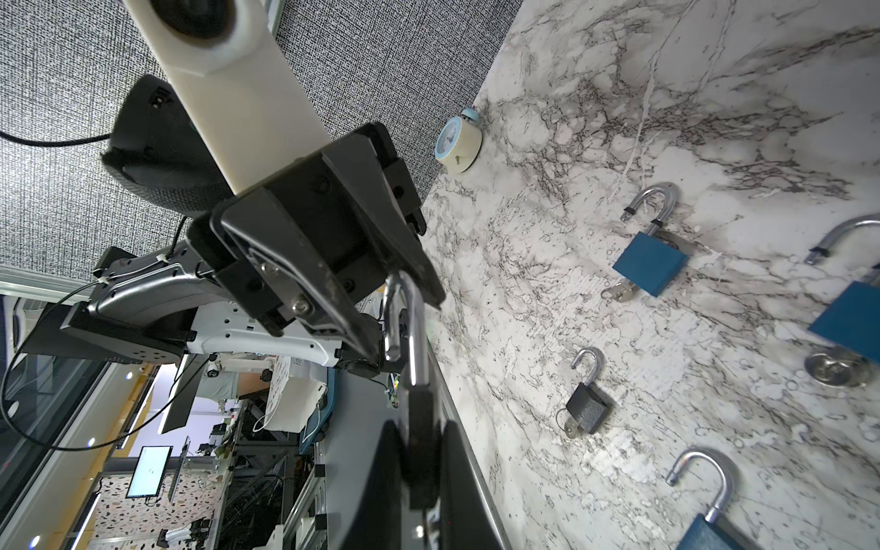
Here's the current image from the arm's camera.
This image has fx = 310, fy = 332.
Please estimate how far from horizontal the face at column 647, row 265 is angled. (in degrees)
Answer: 2°.
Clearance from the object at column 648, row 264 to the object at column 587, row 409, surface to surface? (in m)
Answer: 0.047 meters.
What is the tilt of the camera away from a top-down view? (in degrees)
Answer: 58°.
